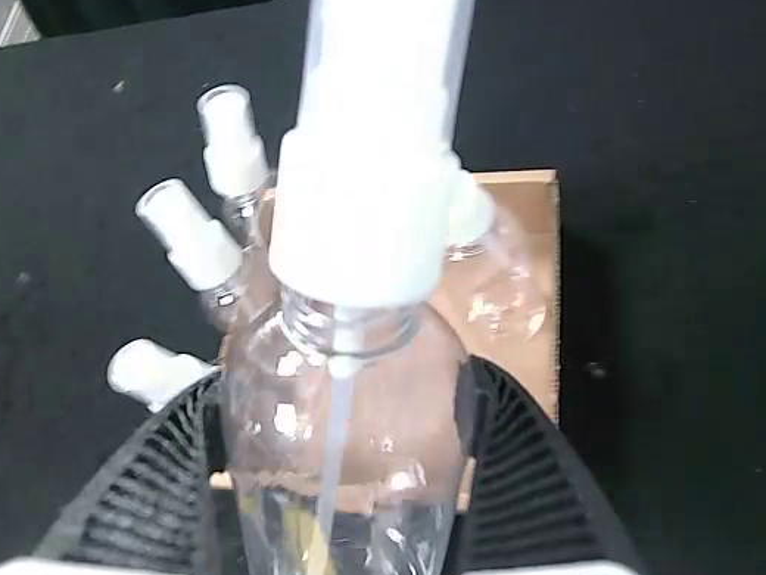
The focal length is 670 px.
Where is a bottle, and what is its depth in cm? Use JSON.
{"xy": [204, 254], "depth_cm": 26.5}
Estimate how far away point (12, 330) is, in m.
0.451
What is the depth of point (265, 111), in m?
0.442
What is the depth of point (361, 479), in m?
0.118
